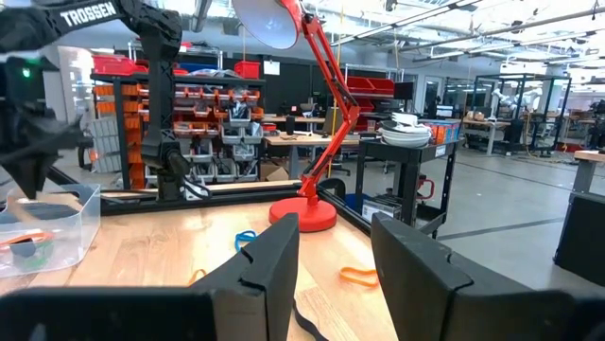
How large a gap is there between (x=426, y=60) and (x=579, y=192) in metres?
4.207

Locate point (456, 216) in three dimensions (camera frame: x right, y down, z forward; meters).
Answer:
(1.508, 0.438, 3.020)

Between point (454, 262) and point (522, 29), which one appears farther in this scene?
point (522, 29)

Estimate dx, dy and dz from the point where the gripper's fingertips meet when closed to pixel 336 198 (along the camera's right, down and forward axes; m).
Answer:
(0.066, 0.044, 0.622)

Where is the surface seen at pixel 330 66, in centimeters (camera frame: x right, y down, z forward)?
(5.5, -21.7, 63.0)

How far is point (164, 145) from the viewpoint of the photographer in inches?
25.53

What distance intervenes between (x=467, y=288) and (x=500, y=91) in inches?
267.23

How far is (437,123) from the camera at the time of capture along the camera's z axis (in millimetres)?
2155

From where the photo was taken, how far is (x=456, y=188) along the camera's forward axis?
400.3cm

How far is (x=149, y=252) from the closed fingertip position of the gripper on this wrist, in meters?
0.494

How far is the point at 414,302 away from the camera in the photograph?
0.073m

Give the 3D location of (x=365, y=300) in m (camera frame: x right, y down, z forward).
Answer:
(0.082, 0.170, 0.405)

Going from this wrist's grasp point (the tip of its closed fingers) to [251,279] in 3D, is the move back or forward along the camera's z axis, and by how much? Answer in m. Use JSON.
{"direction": "back", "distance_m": 0.048}

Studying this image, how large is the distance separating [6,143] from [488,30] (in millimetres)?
6599

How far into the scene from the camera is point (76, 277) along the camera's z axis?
1.410 feet

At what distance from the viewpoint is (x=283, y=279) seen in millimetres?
74

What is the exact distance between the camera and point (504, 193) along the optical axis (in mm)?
3832

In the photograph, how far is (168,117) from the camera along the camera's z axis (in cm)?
66.3

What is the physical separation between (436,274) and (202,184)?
0.771 meters

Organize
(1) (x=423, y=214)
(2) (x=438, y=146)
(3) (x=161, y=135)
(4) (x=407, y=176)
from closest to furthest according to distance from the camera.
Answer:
(3) (x=161, y=135), (4) (x=407, y=176), (2) (x=438, y=146), (1) (x=423, y=214)

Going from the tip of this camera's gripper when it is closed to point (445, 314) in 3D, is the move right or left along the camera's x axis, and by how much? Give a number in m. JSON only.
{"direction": "right", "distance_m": 0.018}

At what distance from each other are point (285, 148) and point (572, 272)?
233.6 centimetres

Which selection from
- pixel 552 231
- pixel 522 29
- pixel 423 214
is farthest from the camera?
pixel 522 29

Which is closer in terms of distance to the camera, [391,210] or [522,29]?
[391,210]

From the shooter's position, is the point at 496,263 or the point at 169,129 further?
the point at 496,263

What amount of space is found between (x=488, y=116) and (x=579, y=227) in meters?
4.322

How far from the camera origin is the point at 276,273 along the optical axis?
0.218ft
